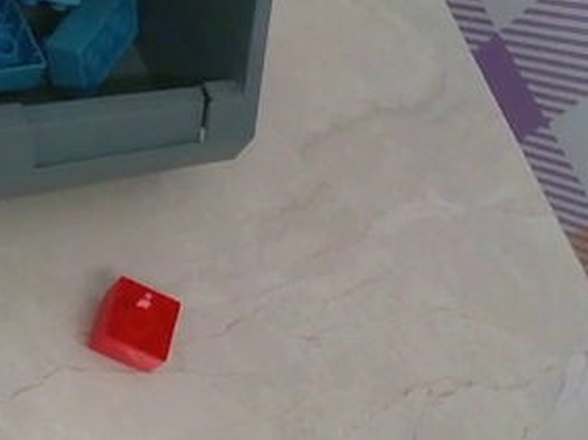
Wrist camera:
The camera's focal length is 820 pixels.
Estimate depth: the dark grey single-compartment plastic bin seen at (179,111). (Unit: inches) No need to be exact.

approx. 15 inches

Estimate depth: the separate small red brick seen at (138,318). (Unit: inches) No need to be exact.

approx. 14 inches

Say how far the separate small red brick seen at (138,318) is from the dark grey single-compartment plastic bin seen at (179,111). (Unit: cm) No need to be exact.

approx. 10 centimeters

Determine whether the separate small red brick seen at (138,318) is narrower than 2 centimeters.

nope

